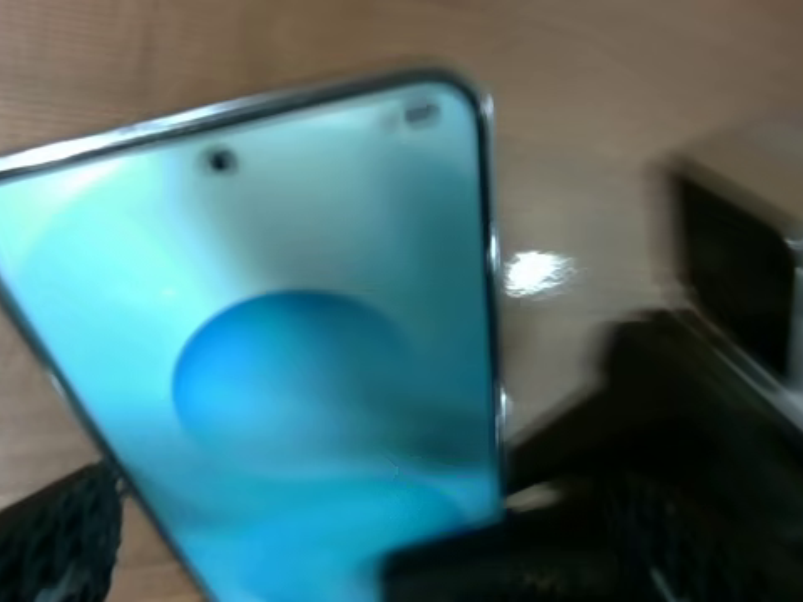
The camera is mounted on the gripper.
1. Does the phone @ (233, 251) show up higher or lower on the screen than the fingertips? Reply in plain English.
In the image, the phone @ (233, 251) appears higher than the fingertips.
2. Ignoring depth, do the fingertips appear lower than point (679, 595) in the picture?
No.
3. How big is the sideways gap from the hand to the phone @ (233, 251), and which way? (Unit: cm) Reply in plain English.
Measured sideways from the fingers, the position of the phone @ (233, 251) is 1.9 centimeters left.
